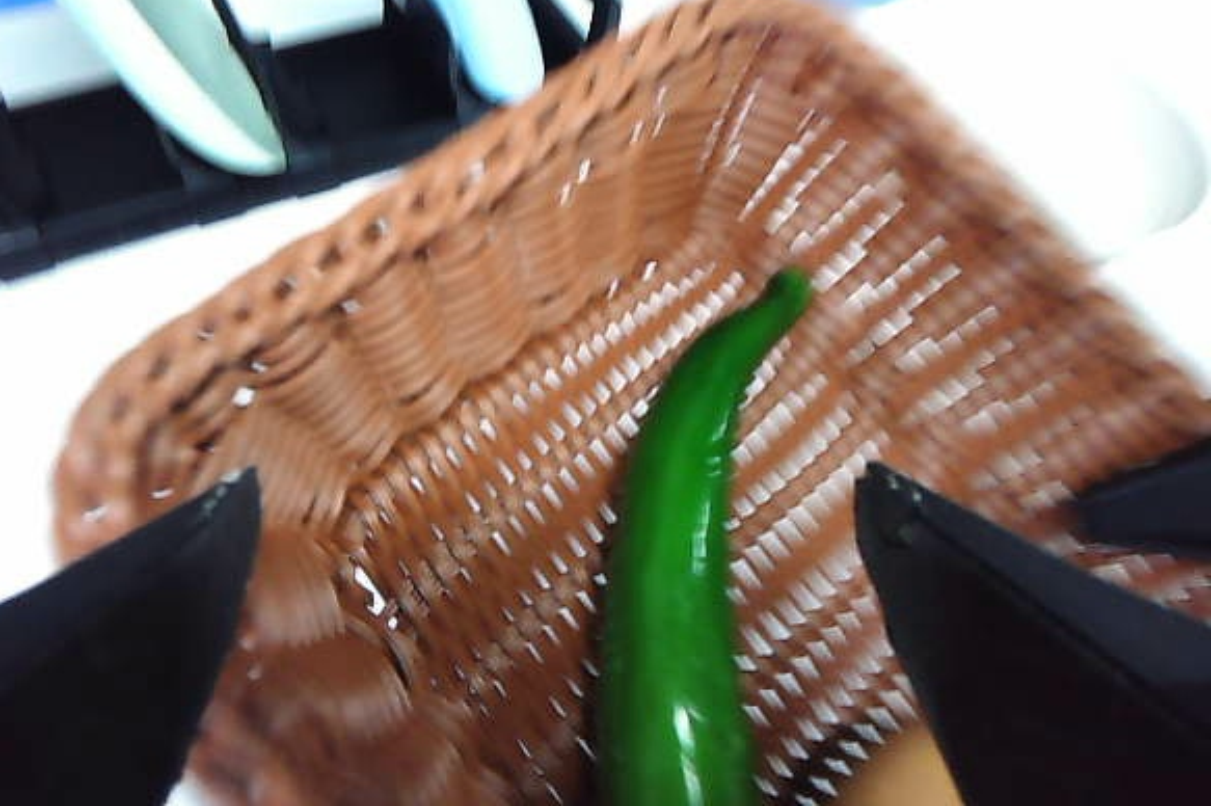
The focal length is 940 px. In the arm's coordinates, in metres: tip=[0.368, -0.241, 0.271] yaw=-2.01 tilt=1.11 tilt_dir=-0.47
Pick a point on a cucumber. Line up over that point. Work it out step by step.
Cucumber: at (682, 580)
Going straight down, the gripper lands: below the image
Offset right in the image ≈ 0.040 m
Offset up in the image ≈ 0.047 m
Image right, in the arm's axes = (cos(yaw), sin(yaw)) = (cos(-2.01), sin(-2.01)) = (-0.425, -0.905)
Image up, in the arm's axes = (-sin(yaw), cos(yaw)) = (0.905, -0.425)
Move = offset right × image right + offset up × image up = 0.040 × (-0.425, -0.905) + 0.047 × (0.905, -0.425) = (0.026, -0.056) m
Target = tip + move = (0.368, -0.241) + (0.026, -0.056) = (0.394, -0.297) m
Length of the move = √(0.026² + (-0.056)²) = 0.062 m
Lined up already (within 0.02 m)? 0.062 ≥ 0.02, so no
